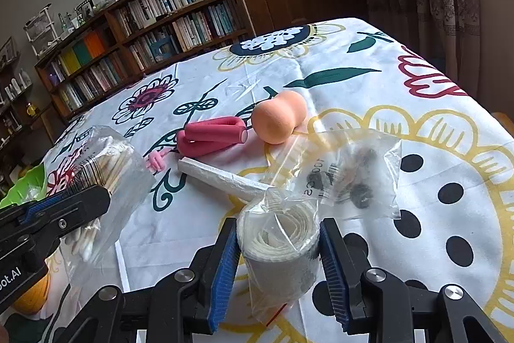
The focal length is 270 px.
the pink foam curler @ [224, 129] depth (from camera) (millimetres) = 226
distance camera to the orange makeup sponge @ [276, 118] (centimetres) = 21.4
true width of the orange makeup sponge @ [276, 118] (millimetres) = 34
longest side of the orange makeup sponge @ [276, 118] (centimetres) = 5.2
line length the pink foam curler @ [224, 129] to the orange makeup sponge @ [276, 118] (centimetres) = 4.8
